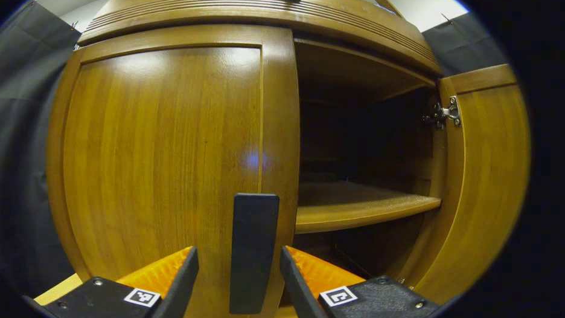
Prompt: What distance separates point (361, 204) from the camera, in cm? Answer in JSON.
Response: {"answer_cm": 26.4}

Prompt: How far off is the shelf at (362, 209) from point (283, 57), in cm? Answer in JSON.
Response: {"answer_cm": 22.2}

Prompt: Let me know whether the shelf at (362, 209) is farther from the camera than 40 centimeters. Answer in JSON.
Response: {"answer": false}

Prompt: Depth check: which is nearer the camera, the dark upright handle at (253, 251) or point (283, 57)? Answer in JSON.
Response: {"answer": "dark upright handle at (253, 251)"}

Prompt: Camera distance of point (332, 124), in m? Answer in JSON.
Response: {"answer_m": 0.527}

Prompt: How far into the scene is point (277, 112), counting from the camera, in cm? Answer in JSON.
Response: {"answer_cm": 15.7}

